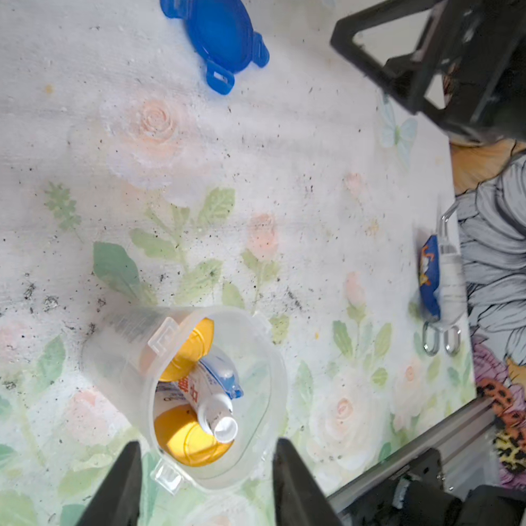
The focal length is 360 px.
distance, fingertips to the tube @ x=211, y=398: 2.7 in
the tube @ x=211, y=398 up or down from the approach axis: down
